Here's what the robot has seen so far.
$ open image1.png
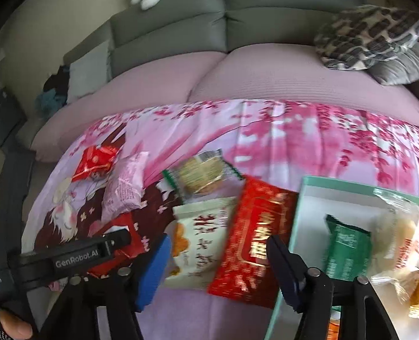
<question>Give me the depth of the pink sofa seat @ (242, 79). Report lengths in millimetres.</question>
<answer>384 millimetres.</answer>
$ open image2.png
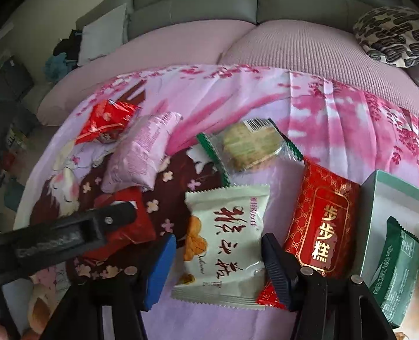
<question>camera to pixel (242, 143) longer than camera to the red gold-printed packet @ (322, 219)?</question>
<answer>Yes.</answer>
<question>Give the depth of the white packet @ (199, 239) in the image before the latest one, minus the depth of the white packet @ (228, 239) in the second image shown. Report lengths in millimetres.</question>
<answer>37 millimetres.</answer>
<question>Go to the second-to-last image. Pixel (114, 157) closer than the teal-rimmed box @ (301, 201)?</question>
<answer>No.</answer>
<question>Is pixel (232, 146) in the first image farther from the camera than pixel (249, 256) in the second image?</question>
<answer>Yes.</answer>
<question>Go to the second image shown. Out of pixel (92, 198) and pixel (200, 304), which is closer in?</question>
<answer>Pixel (200, 304).</answer>
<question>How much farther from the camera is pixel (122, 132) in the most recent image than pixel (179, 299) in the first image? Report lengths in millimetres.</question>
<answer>56 millimetres.</answer>
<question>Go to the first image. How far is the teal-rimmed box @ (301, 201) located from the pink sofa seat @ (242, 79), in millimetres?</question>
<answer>348 millimetres.</answer>
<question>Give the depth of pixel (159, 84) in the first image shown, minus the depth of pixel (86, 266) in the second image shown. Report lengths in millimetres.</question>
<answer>391 millimetres.</answer>
